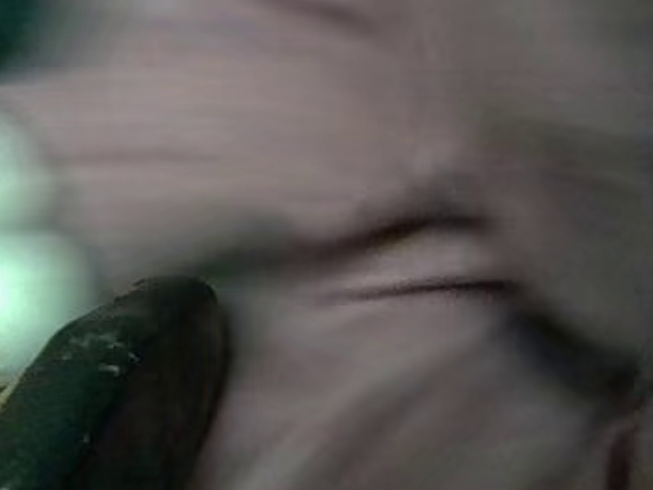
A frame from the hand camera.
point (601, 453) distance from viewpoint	9.3cm
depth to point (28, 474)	6.1cm
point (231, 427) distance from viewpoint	9.6cm
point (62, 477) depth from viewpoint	6.2cm
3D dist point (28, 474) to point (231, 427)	3.7cm
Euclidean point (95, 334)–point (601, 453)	6.3cm
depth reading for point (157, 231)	9.1cm
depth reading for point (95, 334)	7.9cm
